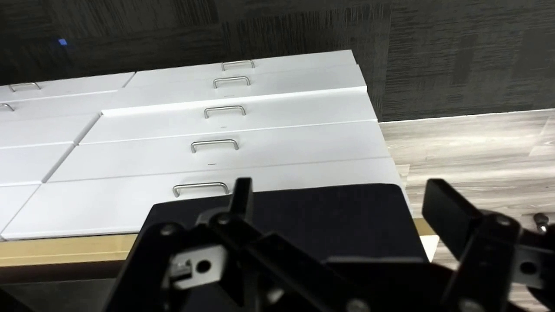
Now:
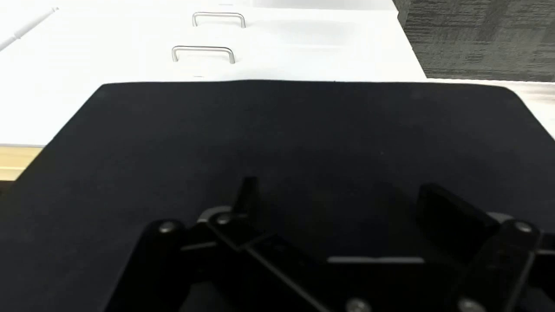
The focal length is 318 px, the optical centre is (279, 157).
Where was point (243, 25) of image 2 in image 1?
[244, 113]
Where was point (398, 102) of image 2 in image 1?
[328, 203]
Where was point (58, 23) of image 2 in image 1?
[104, 126]
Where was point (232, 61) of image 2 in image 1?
[236, 148]
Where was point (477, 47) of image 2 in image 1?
[454, 89]
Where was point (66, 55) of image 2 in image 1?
[113, 155]
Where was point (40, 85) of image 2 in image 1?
[97, 184]
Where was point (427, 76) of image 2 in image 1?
[415, 117]
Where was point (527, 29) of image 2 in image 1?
[496, 70]
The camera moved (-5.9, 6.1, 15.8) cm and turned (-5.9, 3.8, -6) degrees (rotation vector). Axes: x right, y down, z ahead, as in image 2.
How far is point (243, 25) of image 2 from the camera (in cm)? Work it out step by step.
Match in image 1: (244, 113)
Lens distortion: small
Corrected for the turn = (244, 113) rotated by (5.9, -3.8, 6) degrees = (228, 74)
Shift in y = 74 - 25 = 49 px
Pixels from centre = 74 - 157 = -83 px
Depth = (focal length * move down - pixels from centre * move ahead) / shift = (318 * 6.1 - (-83) * 15.8) / 49 = (1939.8 - (-1311.4)) / 49 = 3251.2 / 49 = 66.4 cm
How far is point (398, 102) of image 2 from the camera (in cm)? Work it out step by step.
Match in image 1: (328, 203)
Lens distortion: small
Corrected for the turn = (328, 203) rotated by (5.9, -3.8, 6) degrees = (303, 173)
Shift in x = 303 - 398 = -95 px
Pixels from centre = 303 - 279 = 24 px
Depth = (focal length * move right - pixels from centre * move ahead) / shift = (318 * (-5.9) - 24 * 15.8) / (-95) = (-1876.2 - 379.2) / (-95) = -2255.4 / (-95) = 23.7 cm
